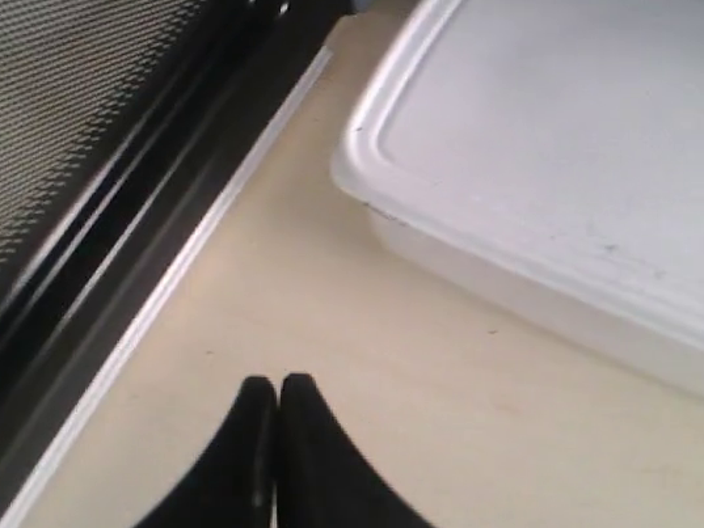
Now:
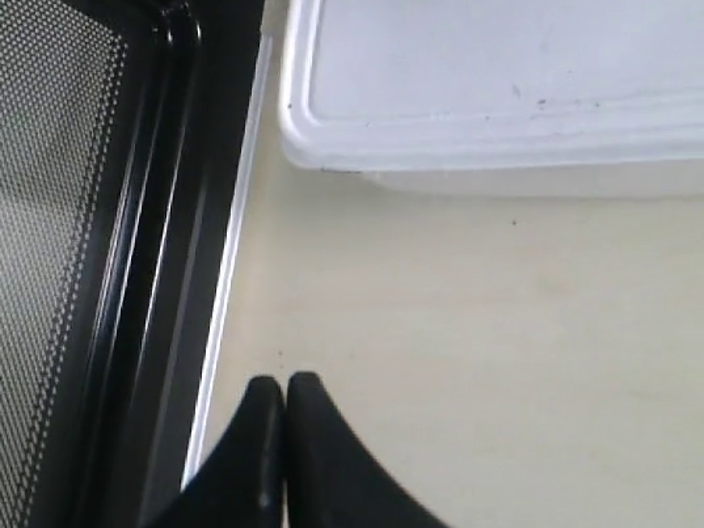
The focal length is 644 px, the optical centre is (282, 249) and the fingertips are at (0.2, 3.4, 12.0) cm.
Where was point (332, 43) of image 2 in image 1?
[422, 93]
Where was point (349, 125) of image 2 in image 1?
[414, 176]
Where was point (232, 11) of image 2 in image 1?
[317, 9]
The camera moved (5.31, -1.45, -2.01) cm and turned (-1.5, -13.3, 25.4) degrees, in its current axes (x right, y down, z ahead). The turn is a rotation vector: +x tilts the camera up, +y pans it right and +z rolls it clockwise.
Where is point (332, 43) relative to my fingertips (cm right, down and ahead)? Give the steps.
Match in image 1: (422, 93)
Lens distortion: small
Without the rotation = (422, 93) rotated by (1.5, 13.3, -25.4) degrees = (493, -18)
Parallax in x = 493 - 332 = 161 px
Pixels from centre = 493 - 282 = 211 px
Depth = (focal length * move right - pixels from centre * move ahead) / parallax = (644 * 5.31 - 211 * (-2.01)) / 161 = (3419.64 - (-424.11)) / 161 = 3843.75 / 161 = 23.9 cm
Right of the camera = (x - centre x) * depth / focal length = (332 - 282) * 23.9 / 644 = 1.9 cm
Down from the camera = (y - centre y) * depth / focal length = (43 - 249) * 23.9 / 644 = -7.6 cm
From the fingertips = (right, down, depth) - fingertips = (1.9, -7.6, 23.9) - (0.2, 3.4, 12.0) = (1.7, -11.0, 11.9) cm
Would the fingertips close on that exact spot? no
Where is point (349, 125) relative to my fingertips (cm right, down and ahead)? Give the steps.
Match in image 1: (414, 176)
Lens distortion: small
Without the rotation = (414, 176) rotated by (1.5, 13.3, -25.4) degrees = (523, 66)
Parallax in x = 523 - 349 = 174 px
Pixels from centre = 523 - 282 = 241 px
Depth = (focal length * move right - pixels from centre * move ahead) / parallax = (644 * 5.31 - 241 * (-2.01)) / 174 = (3419.64 - (-484.41)) / 174 = 3904.05 / 174 = 22.4 cm
Right of the camera = (x - centre x) * depth / focal length = (349 - 282) * 22.4 / 644 = 2.3 cm
Down from the camera = (y - centre y) * depth / focal length = (125 - 249) * 22.4 / 644 = -4.3 cm
From the fingertips = (right, down, depth) - fingertips = (2.3, -4.3, 22.4) - (0.2, 3.4, 12.0) = (2.1, -7.7, 10.4) cm
Would the fingertips close on that exact spot? no
